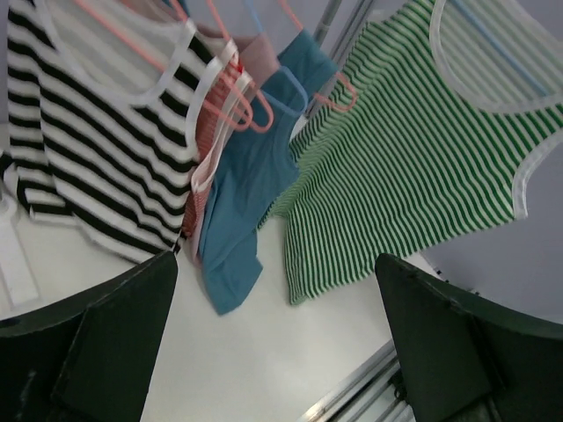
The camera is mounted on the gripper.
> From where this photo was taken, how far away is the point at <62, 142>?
The point at <62, 142> sits about 0.520 m away.
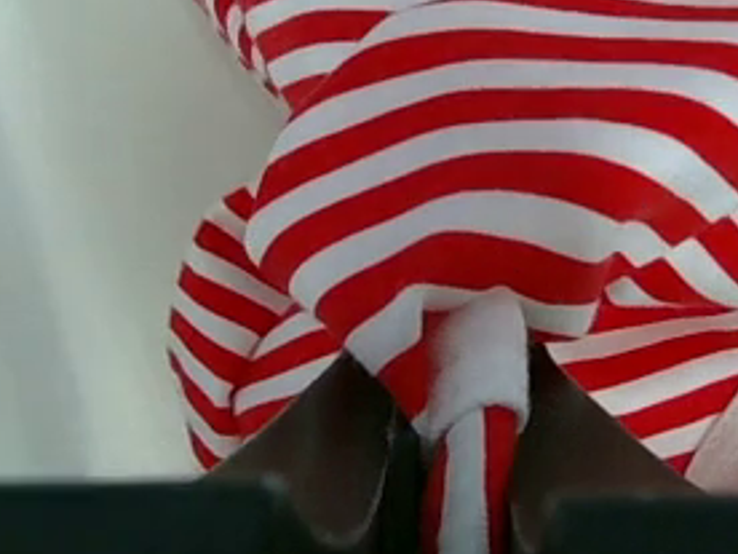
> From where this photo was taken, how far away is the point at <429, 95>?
The point at <429, 95> sits about 0.113 m away.
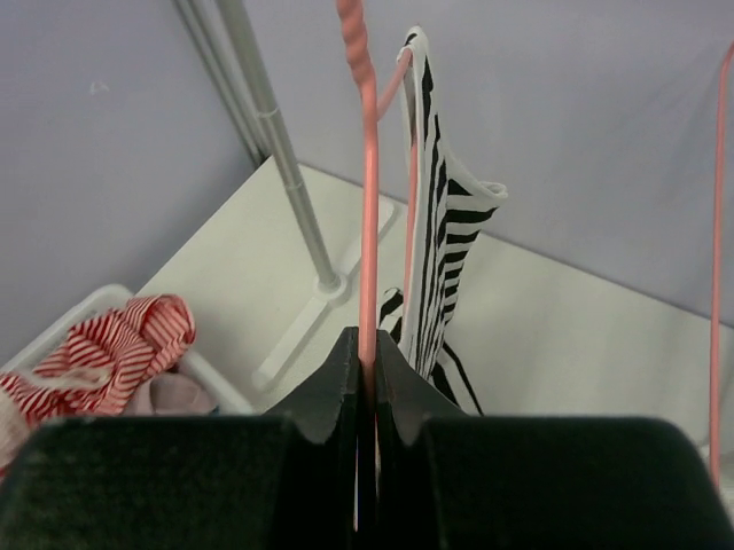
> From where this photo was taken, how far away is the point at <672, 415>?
The point at <672, 415> sits about 0.546 m away.
